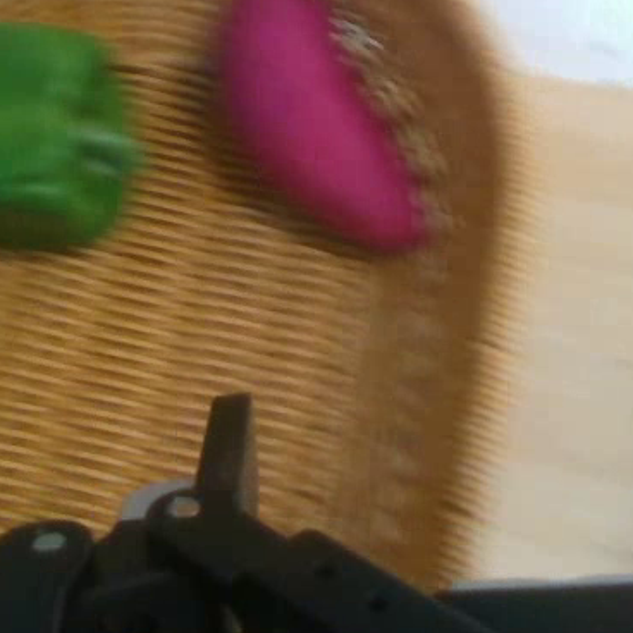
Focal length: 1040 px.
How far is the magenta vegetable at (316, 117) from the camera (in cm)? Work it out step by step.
Real size: about 4.2 cm
Endpoints: (247, 151), (363, 95)
Size in the image = sqrt((363 - 247)^2 + (151 - 95)^2) = 129 px
Depth = focal length * real size / size in the image = 1040 * 4.2 / 129 = 33.9 cm
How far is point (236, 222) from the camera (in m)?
0.361
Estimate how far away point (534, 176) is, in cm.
36.4
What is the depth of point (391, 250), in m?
0.341
